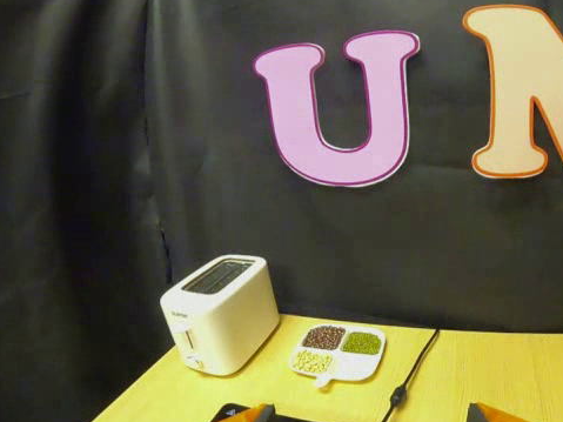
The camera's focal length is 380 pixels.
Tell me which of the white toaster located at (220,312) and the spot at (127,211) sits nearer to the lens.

The white toaster located at (220,312)

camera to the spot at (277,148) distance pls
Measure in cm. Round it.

66 cm

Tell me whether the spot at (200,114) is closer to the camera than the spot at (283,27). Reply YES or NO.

NO

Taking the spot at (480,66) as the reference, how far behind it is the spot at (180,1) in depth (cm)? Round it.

23 cm

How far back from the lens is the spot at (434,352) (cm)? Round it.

56 cm

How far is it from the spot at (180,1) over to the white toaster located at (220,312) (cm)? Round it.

71 cm

